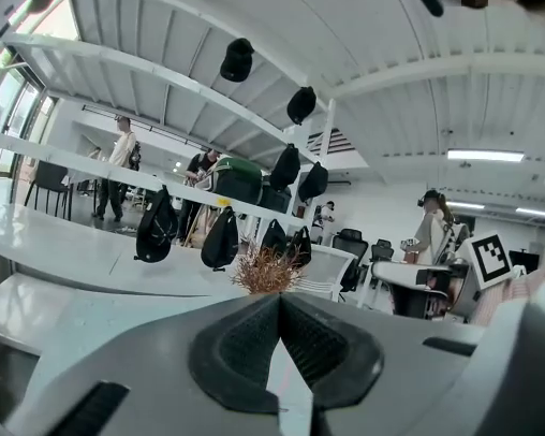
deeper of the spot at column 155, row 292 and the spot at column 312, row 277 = the spot at column 312, row 277
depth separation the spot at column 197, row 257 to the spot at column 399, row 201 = 243.1 cm
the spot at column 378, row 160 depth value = 303.2 cm
